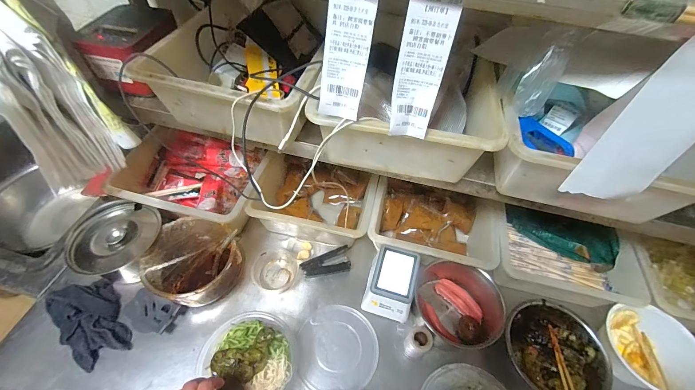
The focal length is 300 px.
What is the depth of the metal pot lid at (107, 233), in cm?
63.3
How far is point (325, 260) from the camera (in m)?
0.68
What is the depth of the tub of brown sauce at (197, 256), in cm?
64.5
